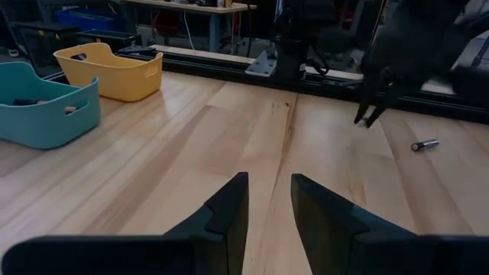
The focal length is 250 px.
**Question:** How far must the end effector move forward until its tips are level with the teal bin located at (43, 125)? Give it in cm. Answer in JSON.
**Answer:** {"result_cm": 15}

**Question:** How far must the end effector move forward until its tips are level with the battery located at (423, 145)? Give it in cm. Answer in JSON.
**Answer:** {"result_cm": 21}

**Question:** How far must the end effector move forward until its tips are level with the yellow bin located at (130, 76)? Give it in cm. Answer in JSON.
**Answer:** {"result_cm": 28}

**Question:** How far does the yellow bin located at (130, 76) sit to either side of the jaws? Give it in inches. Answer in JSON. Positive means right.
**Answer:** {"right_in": -7}

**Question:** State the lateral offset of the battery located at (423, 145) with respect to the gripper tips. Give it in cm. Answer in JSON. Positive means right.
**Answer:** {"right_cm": 23}

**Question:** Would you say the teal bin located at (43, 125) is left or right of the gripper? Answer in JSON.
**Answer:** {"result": "left"}

